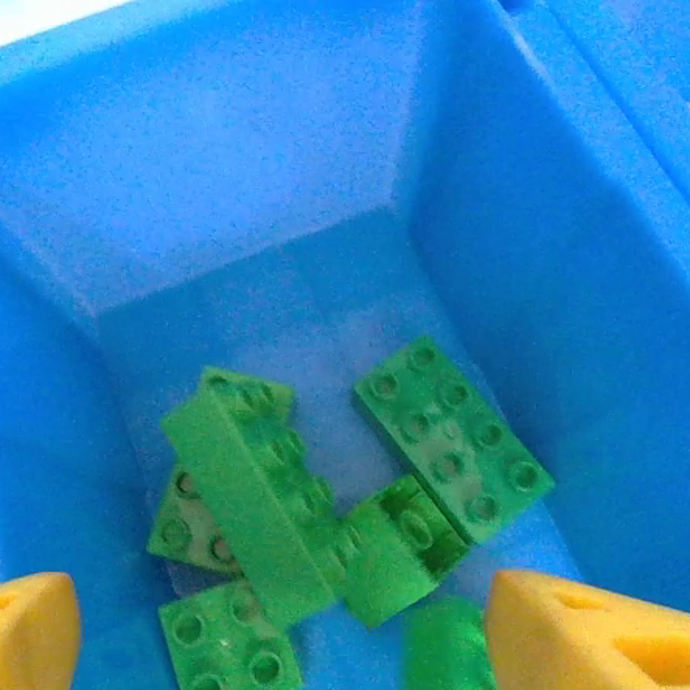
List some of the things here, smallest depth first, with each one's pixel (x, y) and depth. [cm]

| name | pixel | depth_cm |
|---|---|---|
| green toy brick | [282, 529] | 15.6 |
| green toy brick | [406, 544] | 18.3 |
| green toy brick | [480, 476] | 19.1 |
| green toy brick | [185, 530] | 19.1 |
| green toy brick | [282, 395] | 20.4 |

